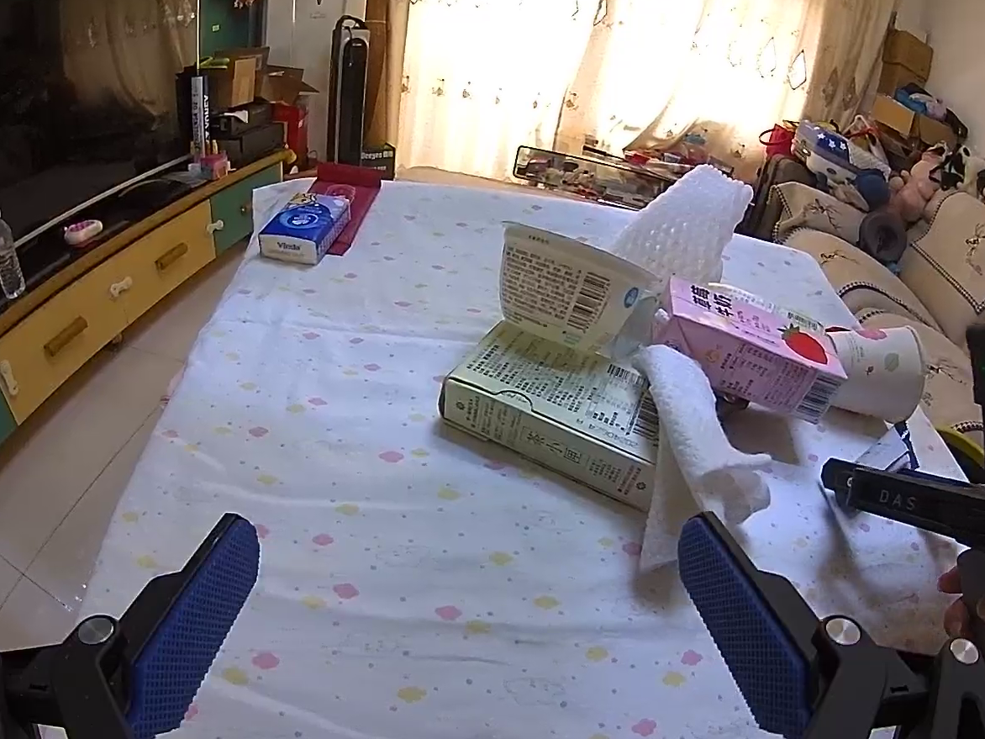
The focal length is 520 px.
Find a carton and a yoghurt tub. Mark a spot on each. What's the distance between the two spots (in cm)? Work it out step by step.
Carton: pixel (752, 348), depth ~ 25.0 cm
Yoghurt tub: pixel (567, 285), depth ~ 24.6 cm
Difference across the image ~ 11.0 cm
Depth difference = 25.0 - 24.6 = 0.4 cm
Total distance = sqrt(difference across the image**2 + depth difference**2) = sqrt(11.0**2 + 0.4**2) = 11.0 cm
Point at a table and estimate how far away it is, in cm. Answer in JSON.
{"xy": [382, 667], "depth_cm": 16.4}
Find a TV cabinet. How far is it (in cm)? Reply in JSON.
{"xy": [29, 348], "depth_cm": 96.6}
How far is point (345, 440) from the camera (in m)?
0.252
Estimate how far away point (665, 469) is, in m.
0.204
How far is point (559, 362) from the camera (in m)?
0.268
